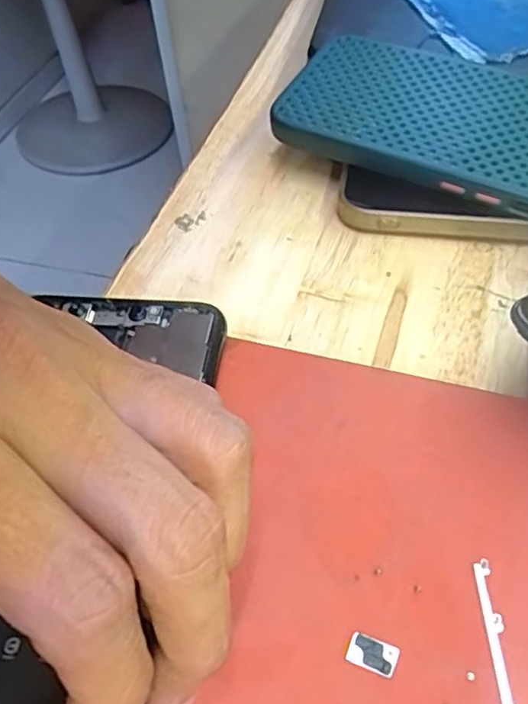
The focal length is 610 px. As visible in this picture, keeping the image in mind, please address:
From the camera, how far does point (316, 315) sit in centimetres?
22.6

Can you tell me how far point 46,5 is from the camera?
1403mm

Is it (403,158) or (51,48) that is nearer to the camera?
(403,158)

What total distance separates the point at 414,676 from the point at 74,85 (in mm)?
1610

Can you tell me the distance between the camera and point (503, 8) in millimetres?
314

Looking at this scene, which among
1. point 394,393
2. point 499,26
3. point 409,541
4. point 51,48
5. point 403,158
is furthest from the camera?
point 51,48

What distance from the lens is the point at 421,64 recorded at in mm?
273

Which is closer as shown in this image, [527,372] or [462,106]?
[527,372]

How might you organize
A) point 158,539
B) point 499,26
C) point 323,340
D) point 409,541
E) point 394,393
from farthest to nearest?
point 499,26 → point 323,340 → point 394,393 → point 409,541 → point 158,539

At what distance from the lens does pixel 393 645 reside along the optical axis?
0.472 feet

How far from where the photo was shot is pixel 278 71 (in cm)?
33.9

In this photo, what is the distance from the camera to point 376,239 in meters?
0.250

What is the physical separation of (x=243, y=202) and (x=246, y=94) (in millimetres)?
84

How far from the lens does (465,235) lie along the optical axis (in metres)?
0.243

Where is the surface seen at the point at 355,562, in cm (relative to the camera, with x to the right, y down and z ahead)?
(2.5, 5.6, 15.8)

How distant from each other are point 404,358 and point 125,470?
126mm

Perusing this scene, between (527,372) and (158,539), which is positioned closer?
(158,539)

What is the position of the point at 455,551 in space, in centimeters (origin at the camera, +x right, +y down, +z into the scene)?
(5.2, 5.4, 15.8)

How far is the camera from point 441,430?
184 mm

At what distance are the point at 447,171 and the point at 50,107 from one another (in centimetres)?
155.8

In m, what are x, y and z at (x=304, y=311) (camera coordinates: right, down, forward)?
(0.015, -0.015, 0.229)

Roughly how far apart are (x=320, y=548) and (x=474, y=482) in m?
0.049

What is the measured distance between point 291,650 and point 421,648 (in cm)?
3.2
